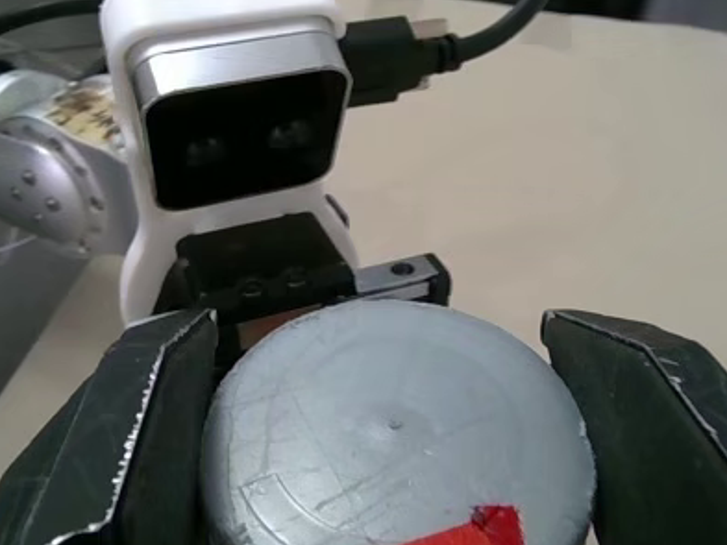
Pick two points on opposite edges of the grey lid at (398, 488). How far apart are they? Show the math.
Actual size: about 4.1 cm
Opposite edges: (204, 488), (594, 488)
Apparent size = 594 - 204 = 390 px
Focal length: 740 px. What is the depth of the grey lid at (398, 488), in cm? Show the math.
Depth = focal length * actual size / apparent size = 740 * 4.1 / 390 = 7.8 cm
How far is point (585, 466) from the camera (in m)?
0.079
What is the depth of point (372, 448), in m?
0.079
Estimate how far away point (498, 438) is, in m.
0.081
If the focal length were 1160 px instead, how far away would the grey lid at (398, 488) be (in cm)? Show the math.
Depth = focal length * actual size / apparent size = 1160 * 4.1 / 390 = 12.2 cm
